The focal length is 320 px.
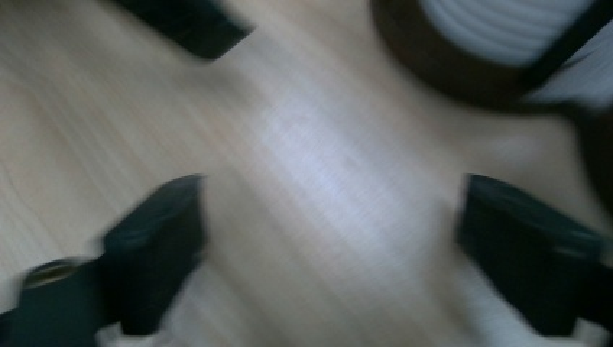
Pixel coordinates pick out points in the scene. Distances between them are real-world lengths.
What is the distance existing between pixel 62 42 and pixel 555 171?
0.644 ft

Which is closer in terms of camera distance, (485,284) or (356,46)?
(485,284)

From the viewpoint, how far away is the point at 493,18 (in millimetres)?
102

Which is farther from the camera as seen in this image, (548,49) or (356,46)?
(356,46)

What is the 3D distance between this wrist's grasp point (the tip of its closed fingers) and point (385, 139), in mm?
27

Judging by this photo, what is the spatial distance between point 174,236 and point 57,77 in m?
0.10

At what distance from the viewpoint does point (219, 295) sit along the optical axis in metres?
0.10

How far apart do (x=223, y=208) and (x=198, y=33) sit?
2.24 inches

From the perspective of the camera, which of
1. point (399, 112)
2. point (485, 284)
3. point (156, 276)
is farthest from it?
point (399, 112)

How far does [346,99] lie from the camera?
0.390 ft

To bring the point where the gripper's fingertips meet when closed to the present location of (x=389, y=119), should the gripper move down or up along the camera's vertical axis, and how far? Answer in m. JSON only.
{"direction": "up", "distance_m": 0.026}

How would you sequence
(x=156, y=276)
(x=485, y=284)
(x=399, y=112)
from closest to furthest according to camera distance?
(x=156, y=276)
(x=485, y=284)
(x=399, y=112)

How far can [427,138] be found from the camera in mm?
113

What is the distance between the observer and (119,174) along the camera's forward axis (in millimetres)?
109

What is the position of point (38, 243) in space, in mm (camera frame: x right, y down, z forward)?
(-87, 23, 101)

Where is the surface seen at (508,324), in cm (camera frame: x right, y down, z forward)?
(6.0, 4.5, 9.2)

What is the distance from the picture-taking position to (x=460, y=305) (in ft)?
0.31

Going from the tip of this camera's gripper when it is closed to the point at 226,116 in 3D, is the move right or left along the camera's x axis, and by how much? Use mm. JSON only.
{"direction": "left", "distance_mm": 38}

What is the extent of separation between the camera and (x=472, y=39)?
0.11 m

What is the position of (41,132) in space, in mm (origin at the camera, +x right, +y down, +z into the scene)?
(-98, -15, 115)

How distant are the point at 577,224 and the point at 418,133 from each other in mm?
59

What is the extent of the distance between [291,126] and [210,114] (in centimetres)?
3.1

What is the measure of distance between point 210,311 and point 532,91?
0.13 meters

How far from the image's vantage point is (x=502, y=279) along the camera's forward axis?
0.07 metres

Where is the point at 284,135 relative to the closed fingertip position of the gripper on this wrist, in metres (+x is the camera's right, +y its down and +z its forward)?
(-0.017, -0.020, 0.002)

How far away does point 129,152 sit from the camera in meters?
0.11

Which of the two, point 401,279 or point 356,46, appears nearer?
point 401,279
